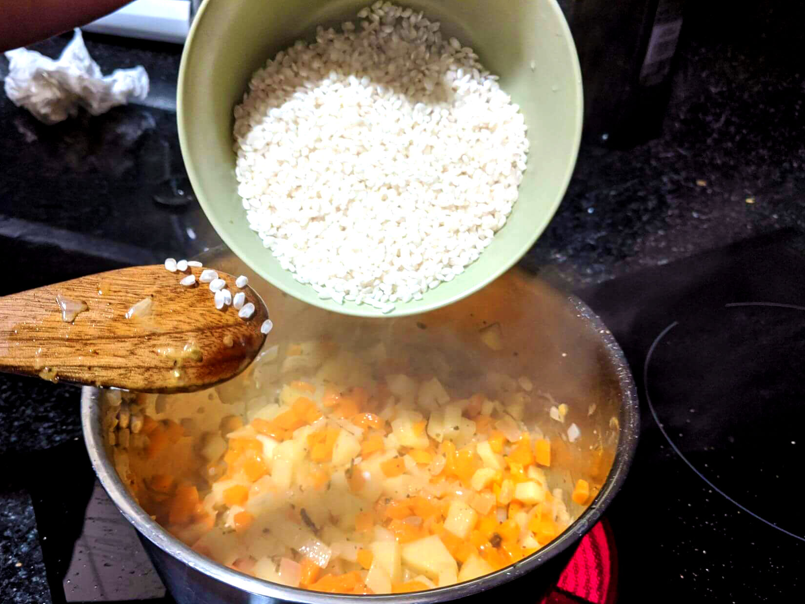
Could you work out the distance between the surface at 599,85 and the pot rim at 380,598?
Approximately 36.9 cm

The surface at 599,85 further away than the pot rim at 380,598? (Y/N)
Y

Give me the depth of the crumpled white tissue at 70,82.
Approximately 60.7 cm

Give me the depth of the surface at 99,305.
Approximately 35.4 cm

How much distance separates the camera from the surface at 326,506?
Approximately 44.9 cm

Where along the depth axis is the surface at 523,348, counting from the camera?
Approximately 46.8 cm

